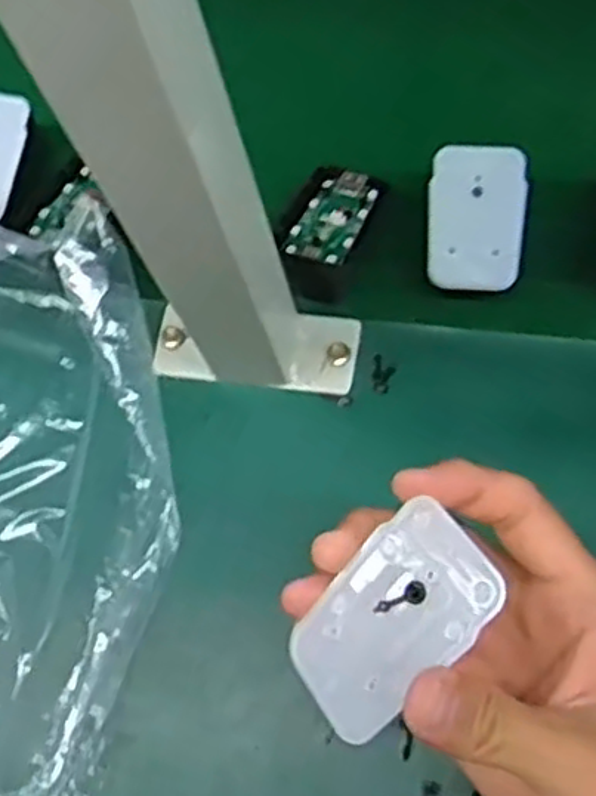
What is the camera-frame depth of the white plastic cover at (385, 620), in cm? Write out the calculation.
Opposite edges: (309, 692), (473, 539)
True size across the view ≈ 6.6 cm
Apparent size = √((473 - 309)² + (692 - 539)²) = 224 px
Focal length ≈ 910 px
Distance from the camera = focal length × true size / apparent size = 910 × 6.6 / 224 = 26.8 cm
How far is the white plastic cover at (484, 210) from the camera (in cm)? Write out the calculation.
Opposite edges: (477, 145), (477, 292)
True size across the view ≈ 7.2 cm
Apparent size = 292 - 145 = 147 px
Distance from the camera = focal length × true size / apparent size = 910 × 7.2 / 147 = 44.6 cm
